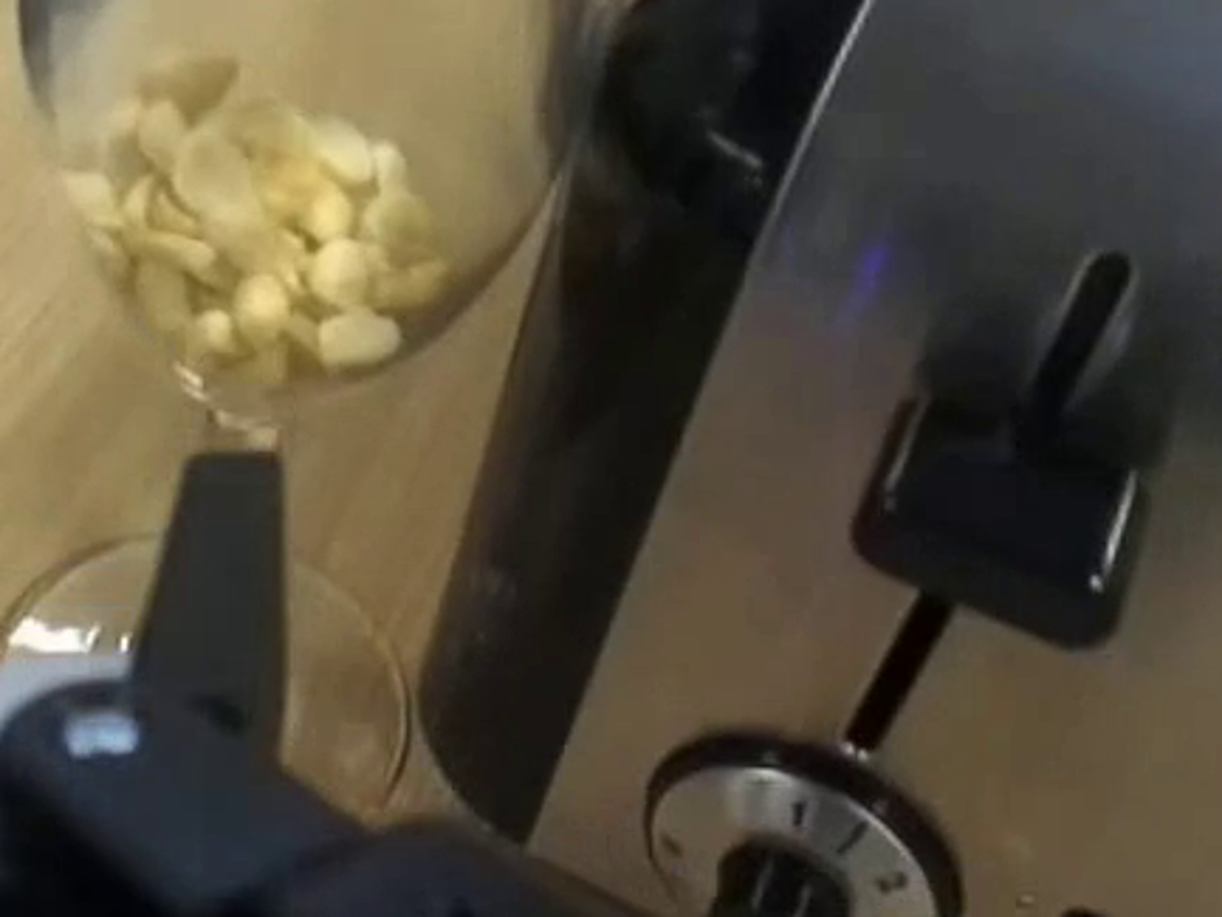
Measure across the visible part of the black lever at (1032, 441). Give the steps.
True span ~ 4.7 cm
Endpoints: (969, 609), (1103, 255)
Apparent span = sqrt((1103 - 969)**2 + (609 - 255)**2) = 379 px
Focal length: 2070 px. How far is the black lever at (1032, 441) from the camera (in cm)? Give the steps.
Depth = focal length * true span / apparent span = 2070 * 4.7 / 379 = 25.7 cm
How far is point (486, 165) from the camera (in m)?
0.27
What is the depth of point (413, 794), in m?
0.38
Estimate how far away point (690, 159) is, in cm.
27.6
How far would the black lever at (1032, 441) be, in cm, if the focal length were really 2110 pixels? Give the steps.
Depth = focal length * true span / apparent span = 2110 * 4.7 / 379 = 26.2 cm
